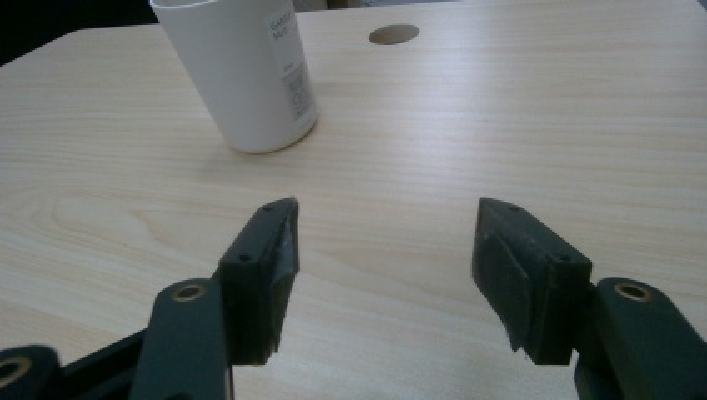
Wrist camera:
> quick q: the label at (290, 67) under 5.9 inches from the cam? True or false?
false
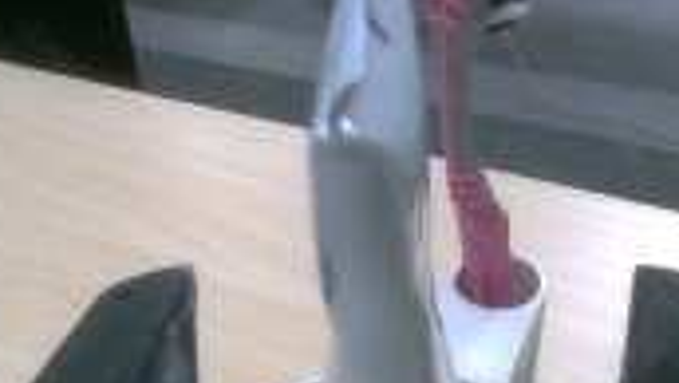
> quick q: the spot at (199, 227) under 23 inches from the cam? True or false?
true
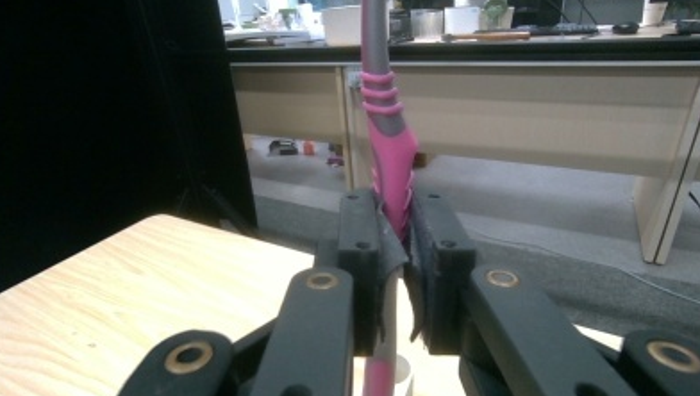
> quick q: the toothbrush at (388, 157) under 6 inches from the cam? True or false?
true
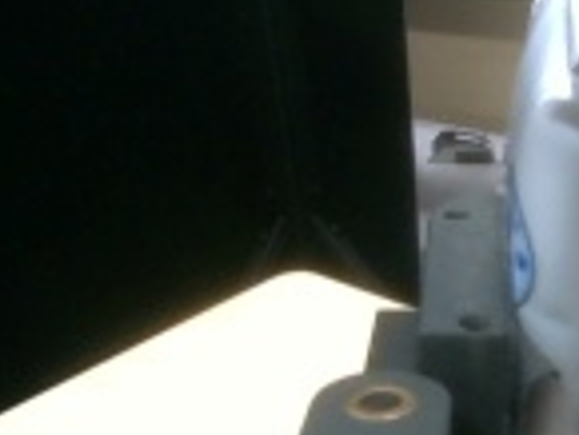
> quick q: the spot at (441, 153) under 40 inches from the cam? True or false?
false
